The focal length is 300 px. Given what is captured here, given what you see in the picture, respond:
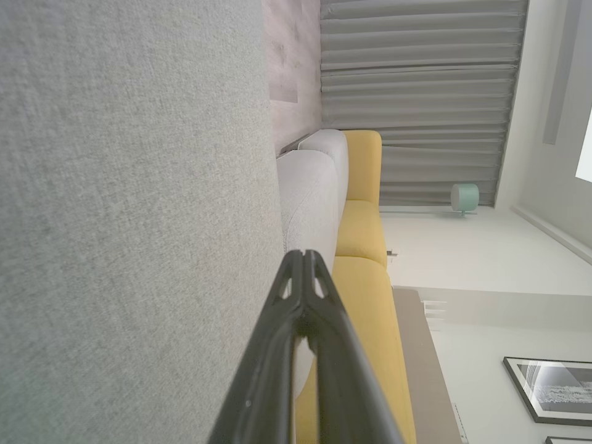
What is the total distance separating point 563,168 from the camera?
2658 mm

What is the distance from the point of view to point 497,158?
3.24m

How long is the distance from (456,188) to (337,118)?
1.48 m

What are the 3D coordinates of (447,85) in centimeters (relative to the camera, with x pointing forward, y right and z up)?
(310.8, 155.8, 140.7)

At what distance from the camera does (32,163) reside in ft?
0.37

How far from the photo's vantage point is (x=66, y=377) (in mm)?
123

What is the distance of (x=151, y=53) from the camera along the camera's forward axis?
170mm

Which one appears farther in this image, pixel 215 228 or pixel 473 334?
pixel 473 334

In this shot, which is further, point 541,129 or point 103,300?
point 541,129

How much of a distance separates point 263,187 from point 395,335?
1.05 meters

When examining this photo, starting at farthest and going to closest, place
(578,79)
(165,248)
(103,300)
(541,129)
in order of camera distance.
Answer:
(541,129), (578,79), (165,248), (103,300)

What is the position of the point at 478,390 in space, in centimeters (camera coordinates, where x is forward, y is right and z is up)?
(146.6, 93.8, -86.3)

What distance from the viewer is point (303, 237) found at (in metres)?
0.76

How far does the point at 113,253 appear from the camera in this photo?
147 millimetres

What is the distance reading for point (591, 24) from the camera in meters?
2.32

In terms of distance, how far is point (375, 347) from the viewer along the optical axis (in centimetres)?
106.5

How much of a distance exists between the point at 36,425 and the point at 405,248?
260.6cm

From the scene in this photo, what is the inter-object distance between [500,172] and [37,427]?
12.943 feet

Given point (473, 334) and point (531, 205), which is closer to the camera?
point (473, 334)

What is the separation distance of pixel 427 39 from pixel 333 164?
2373 millimetres

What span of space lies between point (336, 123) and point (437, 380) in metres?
2.83

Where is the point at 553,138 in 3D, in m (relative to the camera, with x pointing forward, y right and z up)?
(2.808, 2.465, 0.804)

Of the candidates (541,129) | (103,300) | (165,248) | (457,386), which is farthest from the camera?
(541,129)
